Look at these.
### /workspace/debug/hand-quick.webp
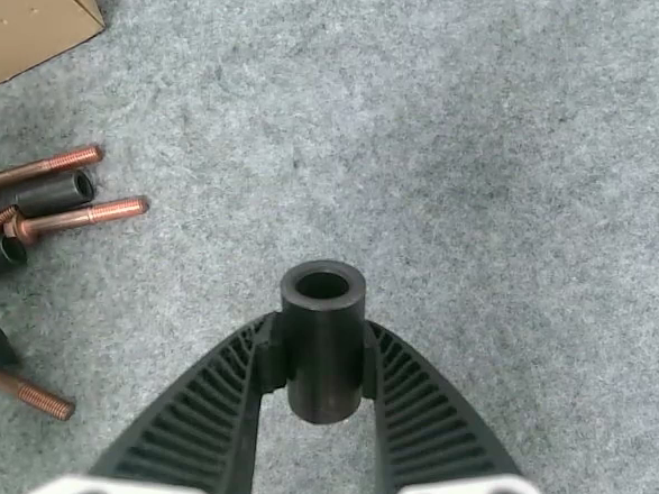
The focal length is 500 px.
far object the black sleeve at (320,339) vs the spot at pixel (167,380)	the spot at pixel (167,380)
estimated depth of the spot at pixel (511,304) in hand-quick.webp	0.26 m
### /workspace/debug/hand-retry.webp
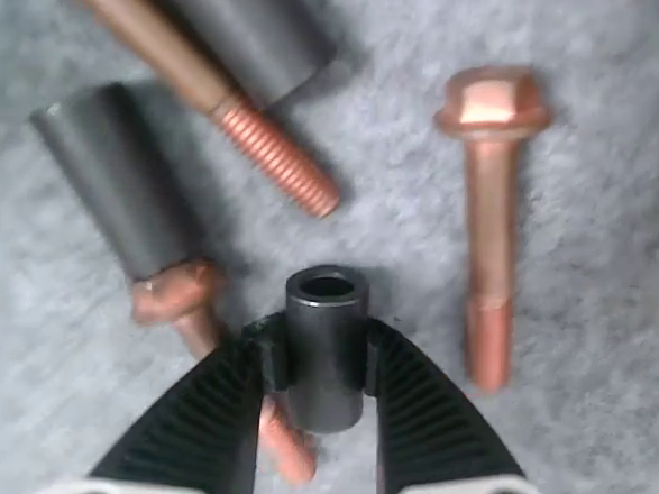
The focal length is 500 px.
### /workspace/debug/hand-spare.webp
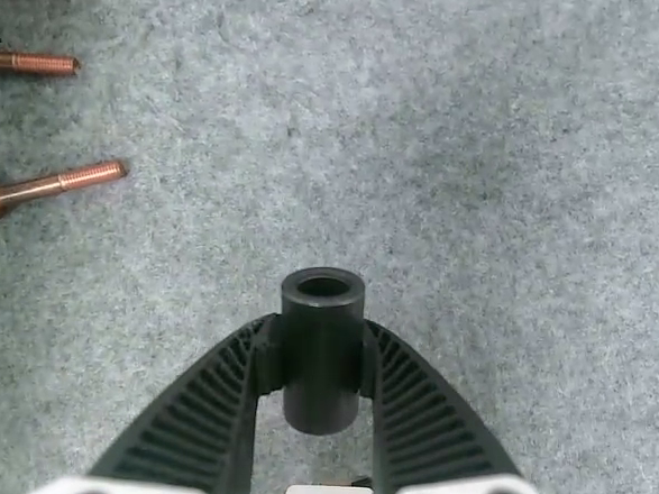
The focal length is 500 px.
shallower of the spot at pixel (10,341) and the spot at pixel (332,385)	the spot at pixel (332,385)
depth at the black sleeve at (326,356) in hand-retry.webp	0.10 m
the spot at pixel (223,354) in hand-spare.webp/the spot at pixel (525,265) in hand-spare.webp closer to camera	the spot at pixel (223,354) in hand-spare.webp
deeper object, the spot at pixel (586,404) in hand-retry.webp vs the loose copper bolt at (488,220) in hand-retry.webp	the spot at pixel (586,404) in hand-retry.webp
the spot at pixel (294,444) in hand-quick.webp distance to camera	0.26 m
